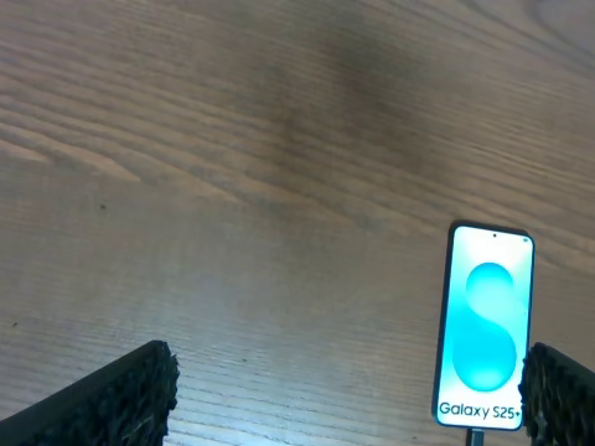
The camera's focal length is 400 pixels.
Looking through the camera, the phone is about 322 millimetres away.
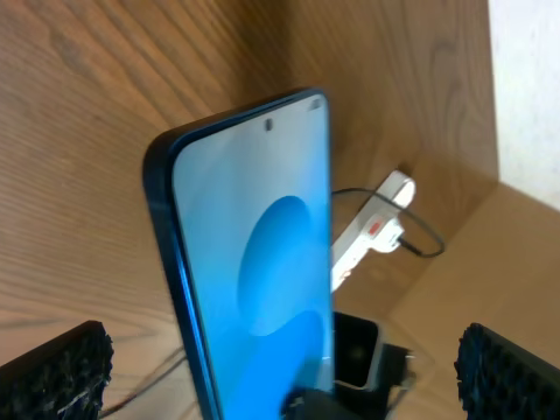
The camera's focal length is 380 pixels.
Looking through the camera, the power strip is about 502 millimetres away.
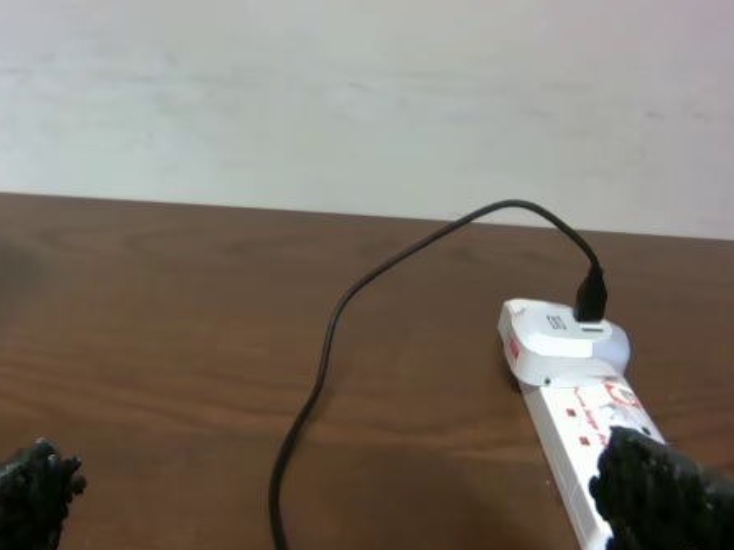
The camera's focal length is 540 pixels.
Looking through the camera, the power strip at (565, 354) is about 317 millimetres away.
